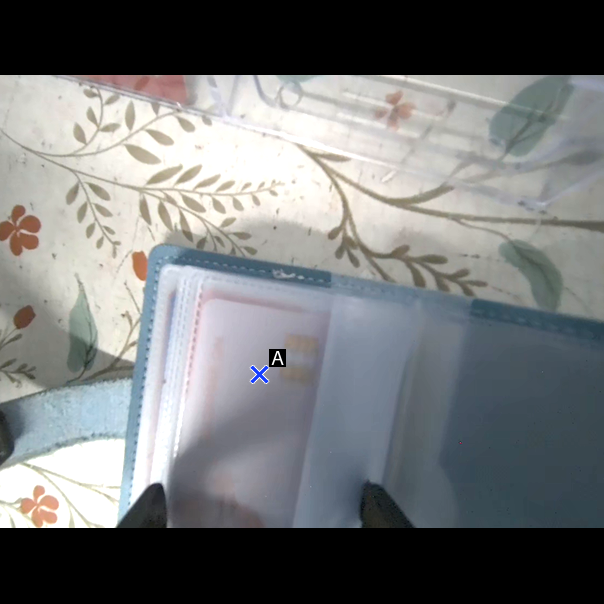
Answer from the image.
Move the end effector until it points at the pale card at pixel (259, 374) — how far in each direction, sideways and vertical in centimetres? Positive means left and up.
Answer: 0.0, 3.1
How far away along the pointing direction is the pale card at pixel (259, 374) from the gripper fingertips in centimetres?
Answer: 1.0
